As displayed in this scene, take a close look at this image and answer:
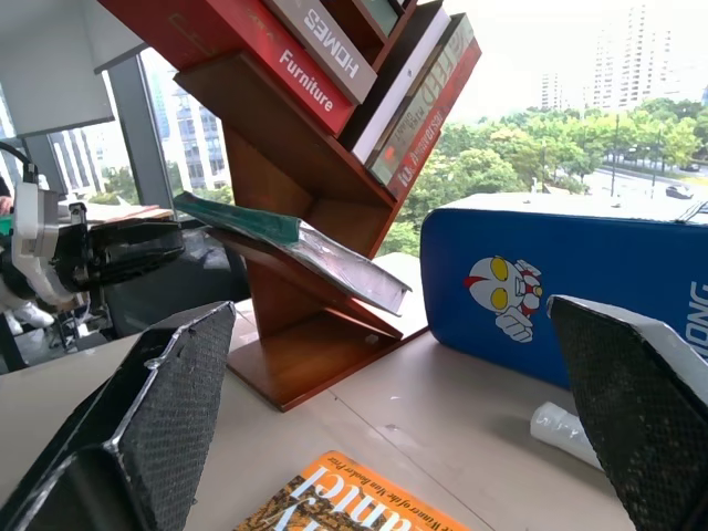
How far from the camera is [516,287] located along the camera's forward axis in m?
0.410

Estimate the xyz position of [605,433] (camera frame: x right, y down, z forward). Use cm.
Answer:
(4.7, 3.0, 7.9)

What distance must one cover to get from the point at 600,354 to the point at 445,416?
1.101 feet

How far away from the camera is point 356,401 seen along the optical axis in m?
0.431

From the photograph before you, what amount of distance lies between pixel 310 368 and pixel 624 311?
0.429 m

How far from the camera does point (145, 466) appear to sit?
0.061m

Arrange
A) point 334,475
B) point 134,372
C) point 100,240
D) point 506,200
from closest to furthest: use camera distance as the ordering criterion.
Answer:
point 134,372, point 334,475, point 100,240, point 506,200

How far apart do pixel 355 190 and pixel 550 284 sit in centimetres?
22.7

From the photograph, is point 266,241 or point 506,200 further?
point 506,200

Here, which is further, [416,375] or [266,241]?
[416,375]

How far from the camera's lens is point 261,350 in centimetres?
54.0

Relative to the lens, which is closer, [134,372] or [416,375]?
[134,372]

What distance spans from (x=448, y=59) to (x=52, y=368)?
2.093 feet

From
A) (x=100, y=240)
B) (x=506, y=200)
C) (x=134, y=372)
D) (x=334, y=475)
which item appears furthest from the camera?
(x=506, y=200)

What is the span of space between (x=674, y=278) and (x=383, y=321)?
27.2 cm

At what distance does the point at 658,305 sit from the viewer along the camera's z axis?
324 mm

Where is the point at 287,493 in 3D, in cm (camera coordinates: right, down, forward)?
(-4.4, 15.8, 30.1)

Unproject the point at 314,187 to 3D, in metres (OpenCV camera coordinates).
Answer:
(-0.046, -0.101, 0.557)

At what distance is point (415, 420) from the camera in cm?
39.2

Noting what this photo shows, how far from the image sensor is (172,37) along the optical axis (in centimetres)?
37.1

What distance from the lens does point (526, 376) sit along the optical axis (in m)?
0.428

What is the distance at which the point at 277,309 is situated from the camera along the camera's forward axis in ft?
1.910

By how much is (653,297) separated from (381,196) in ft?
0.859
